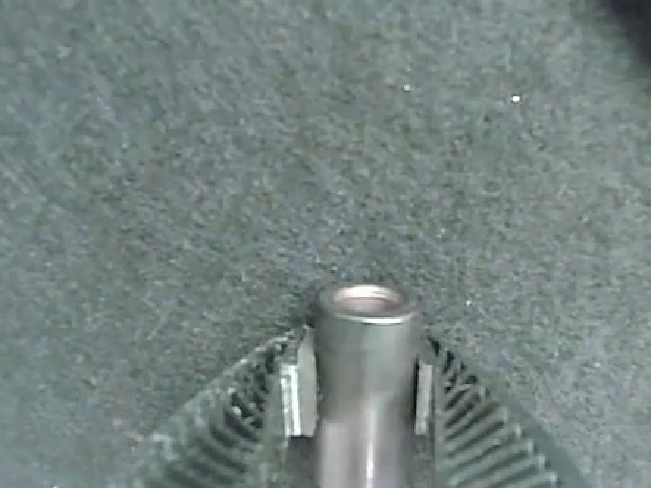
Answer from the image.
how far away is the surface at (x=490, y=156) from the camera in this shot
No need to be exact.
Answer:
5 inches.
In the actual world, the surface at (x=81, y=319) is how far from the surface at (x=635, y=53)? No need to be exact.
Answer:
5 inches.
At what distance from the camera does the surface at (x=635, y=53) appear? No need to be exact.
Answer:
5 inches.
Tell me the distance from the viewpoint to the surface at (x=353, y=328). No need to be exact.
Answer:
4 inches.
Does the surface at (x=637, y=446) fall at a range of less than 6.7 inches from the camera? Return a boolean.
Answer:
True
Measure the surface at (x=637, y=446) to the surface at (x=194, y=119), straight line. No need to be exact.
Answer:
4 inches.
